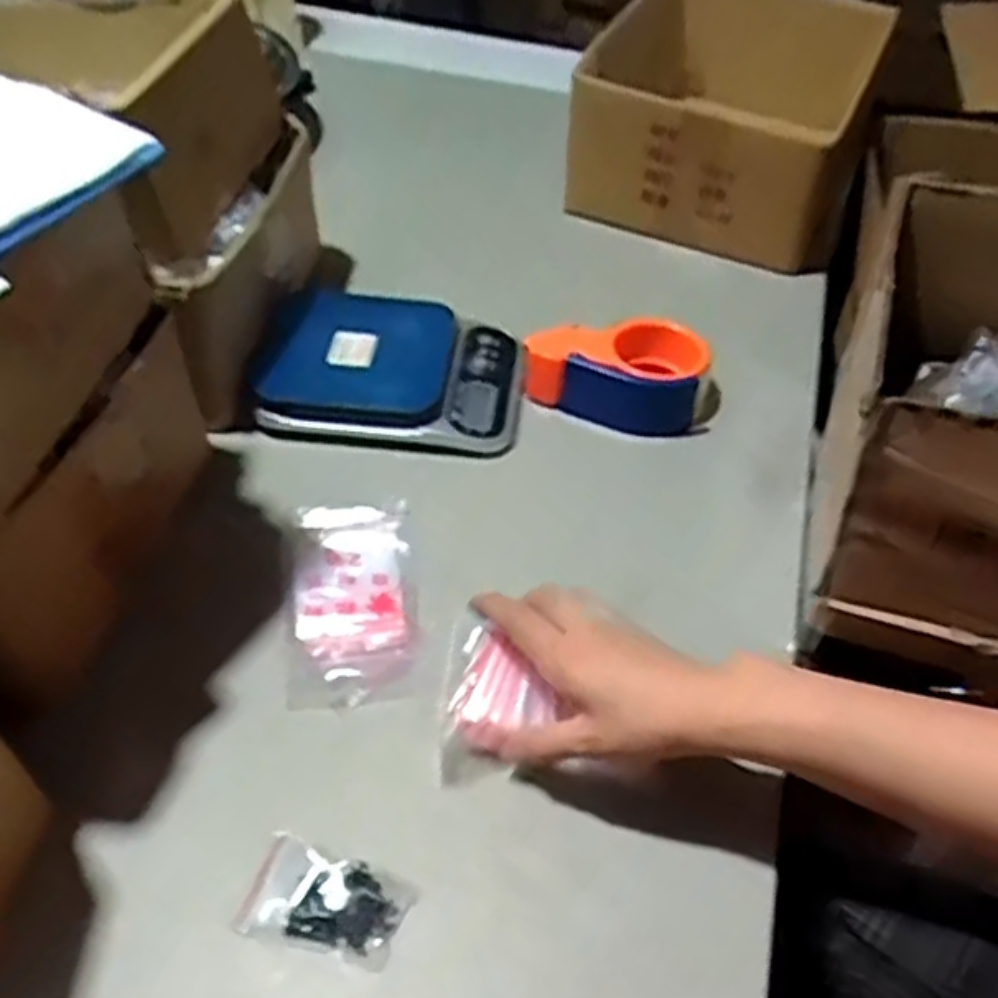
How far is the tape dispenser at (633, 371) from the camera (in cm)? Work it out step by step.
Edges: (524, 379), (713, 380)
Physical size ≈ 15.2 cm
Size in pixels = √((713 − 524)² + (380 − 379)²) = 189 px
Focal length ≈ 980 px
Distance from the camera = focal length × physical size / size in pixels = 980 × 15.2 / 189 = 78.8 cm
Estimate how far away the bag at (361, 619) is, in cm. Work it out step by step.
Edges: (353, 506), (353, 707)
Physical size ≈ 13.3 cm
Size in pixels = 707 − 506 = 201 px
Distance from the camera = focal length × physical size / size in pixels = 980 × 13.3 / 201 = 64.8 cm
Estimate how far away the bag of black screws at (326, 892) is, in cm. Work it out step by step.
Edges: (255, 878), (398, 930)
Physical size ≈ 8.1 cm
Size in pixels = √((398 − 255)² + (930 − 878)²) = 152 px
Distance from the camera = focal length × physical size / size in pixels = 980 × 8.1 / 152 = 52.2 cm
